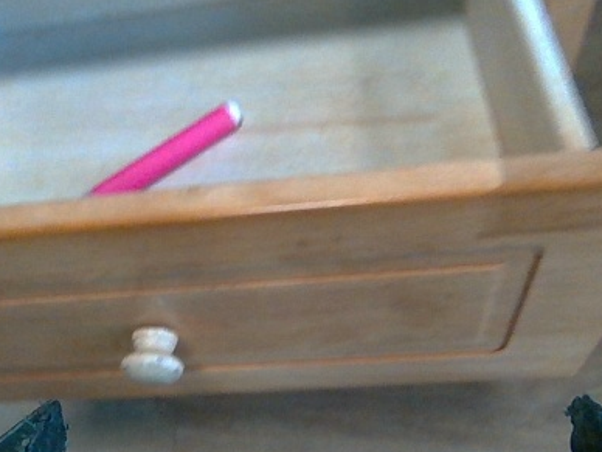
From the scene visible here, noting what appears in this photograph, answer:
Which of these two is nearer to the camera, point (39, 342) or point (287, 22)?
point (39, 342)

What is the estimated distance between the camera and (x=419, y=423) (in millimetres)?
557

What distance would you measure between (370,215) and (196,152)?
18.7cm

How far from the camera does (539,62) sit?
0.268 m

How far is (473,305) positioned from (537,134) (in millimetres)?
82

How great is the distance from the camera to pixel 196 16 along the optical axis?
437 mm

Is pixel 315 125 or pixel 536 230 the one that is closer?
pixel 536 230

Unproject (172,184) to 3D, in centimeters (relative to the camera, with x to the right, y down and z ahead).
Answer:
(-7.3, -2.4, 35.2)

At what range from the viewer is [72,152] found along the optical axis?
1.229ft

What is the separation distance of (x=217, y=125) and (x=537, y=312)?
20.4 centimetres

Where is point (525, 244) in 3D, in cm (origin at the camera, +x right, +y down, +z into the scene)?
(7.3, 0.6, 20.8)

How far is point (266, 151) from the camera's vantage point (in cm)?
35.7

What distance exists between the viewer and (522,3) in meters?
0.292

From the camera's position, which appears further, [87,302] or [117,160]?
[117,160]

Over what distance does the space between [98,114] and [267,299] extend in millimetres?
222

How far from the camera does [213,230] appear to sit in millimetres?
200

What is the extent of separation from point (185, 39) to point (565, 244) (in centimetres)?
30.2

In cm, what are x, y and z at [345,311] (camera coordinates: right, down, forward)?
(1.7, 3.3, 24.0)

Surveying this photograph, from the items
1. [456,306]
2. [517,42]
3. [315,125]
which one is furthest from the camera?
[315,125]

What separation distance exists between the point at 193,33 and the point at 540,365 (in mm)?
302

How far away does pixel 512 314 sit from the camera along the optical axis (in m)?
0.245

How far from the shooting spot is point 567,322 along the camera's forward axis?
0.249m

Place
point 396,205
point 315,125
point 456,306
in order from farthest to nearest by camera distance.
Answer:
point 315,125 > point 456,306 > point 396,205
